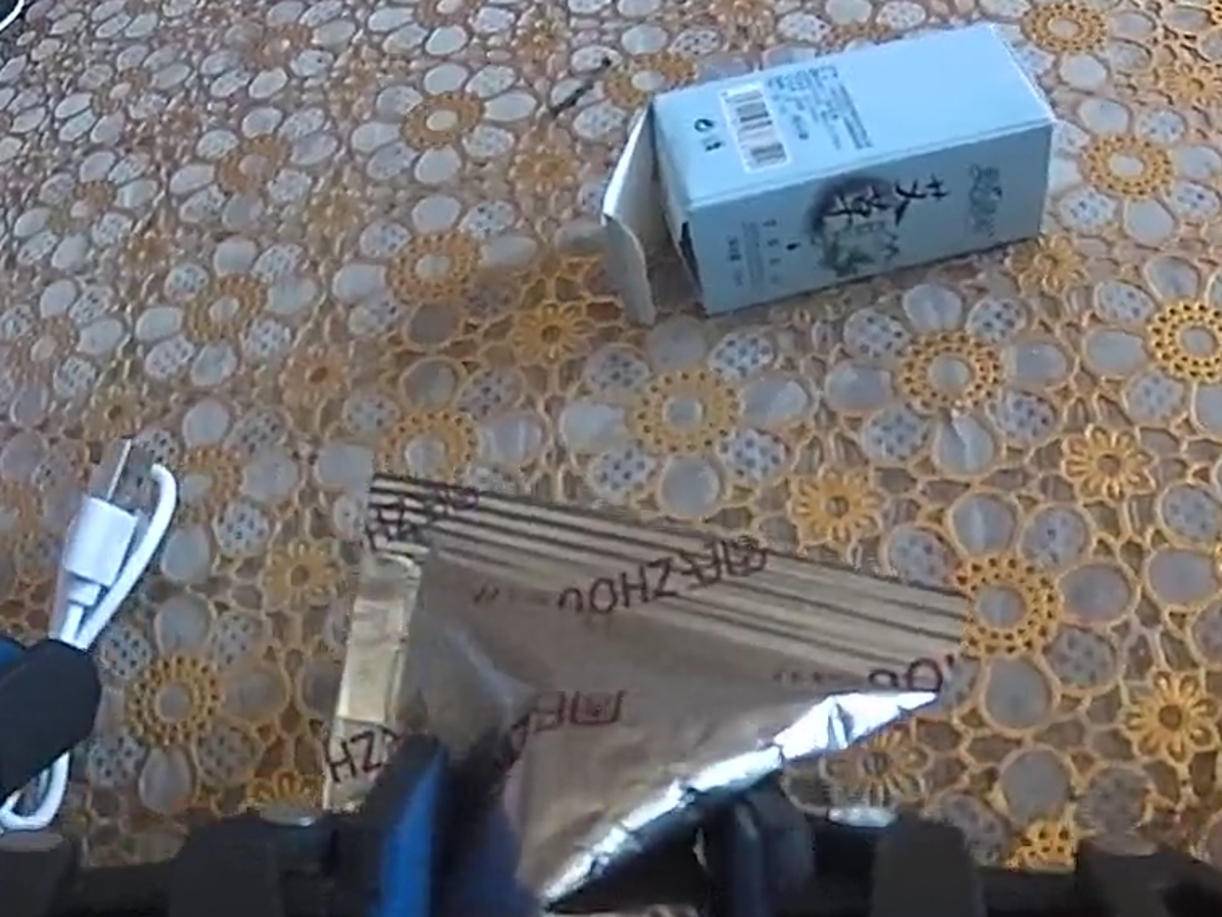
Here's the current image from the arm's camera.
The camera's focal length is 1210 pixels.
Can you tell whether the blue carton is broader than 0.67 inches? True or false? True
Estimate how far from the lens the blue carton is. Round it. 8 inches
